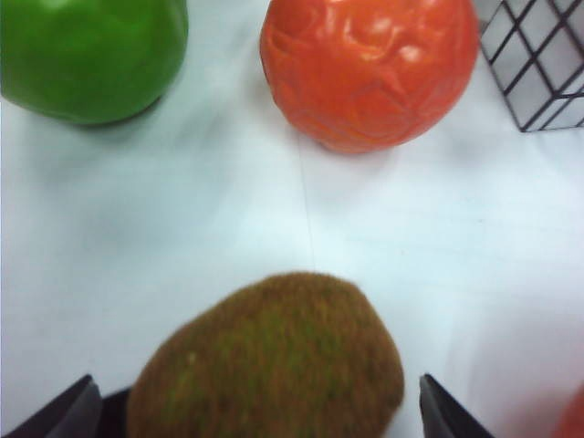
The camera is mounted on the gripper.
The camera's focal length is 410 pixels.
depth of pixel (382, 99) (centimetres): 13.0
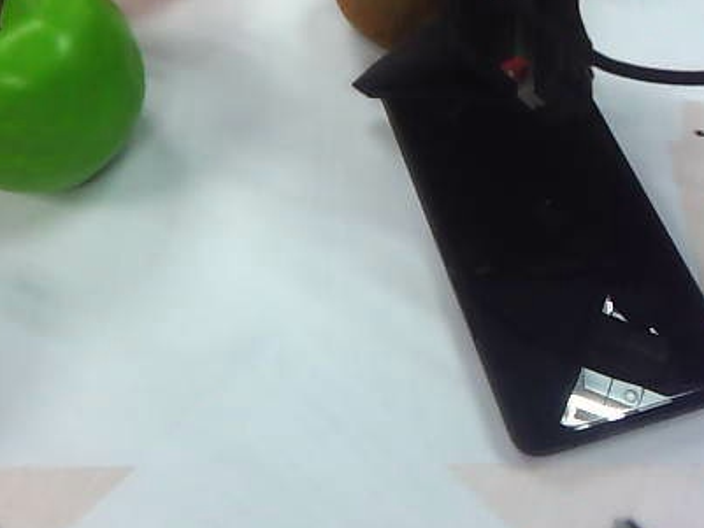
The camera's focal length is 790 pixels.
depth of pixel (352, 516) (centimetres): 25.4
